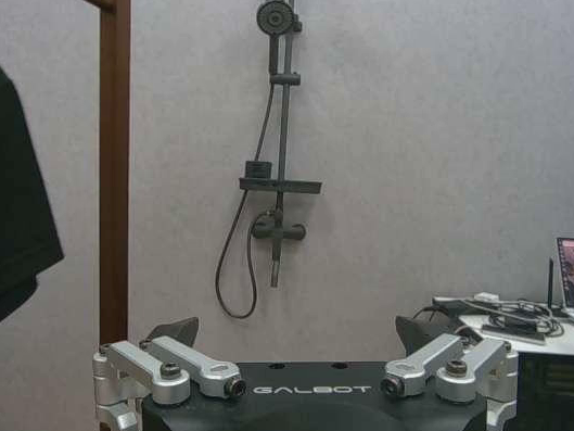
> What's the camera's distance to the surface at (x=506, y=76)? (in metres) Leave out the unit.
1.53
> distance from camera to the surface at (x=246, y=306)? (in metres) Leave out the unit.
1.60
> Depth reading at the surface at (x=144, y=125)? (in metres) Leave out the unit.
1.56
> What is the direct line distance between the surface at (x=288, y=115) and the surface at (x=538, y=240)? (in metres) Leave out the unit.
1.02
